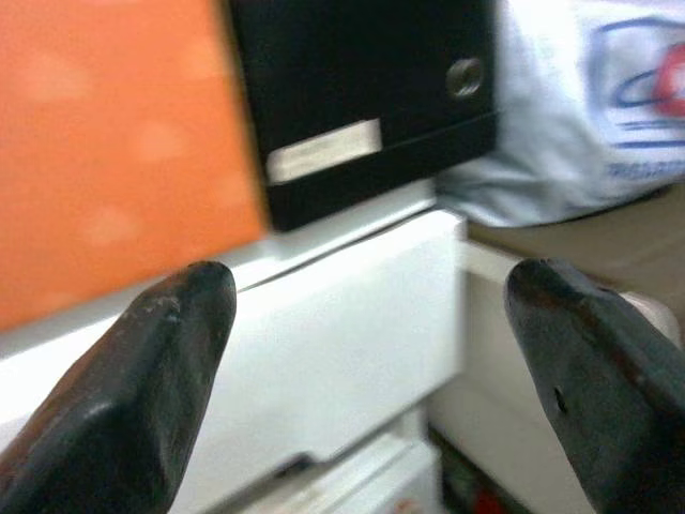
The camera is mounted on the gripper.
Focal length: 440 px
Where in the image do you see a white box, and how far from the camera (in mm)?

(x=321, y=354), 299 mm

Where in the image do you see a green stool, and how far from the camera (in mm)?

I can't find the green stool in this picture.

What is the distance between the orange carton at (x=118, y=150) and the spot at (x=290, y=209), measured point to point? Answer in a sentence.

The estimated distance from the spot at (x=290, y=209) to the orange carton at (x=118, y=150) is 97 mm.

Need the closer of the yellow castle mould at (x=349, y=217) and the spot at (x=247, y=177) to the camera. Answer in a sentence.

I can't answer that: there isn't a yellow castle mould in the photo.

